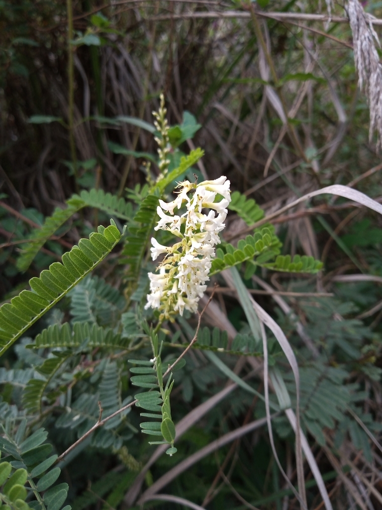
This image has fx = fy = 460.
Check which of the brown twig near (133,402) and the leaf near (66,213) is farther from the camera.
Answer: leaf
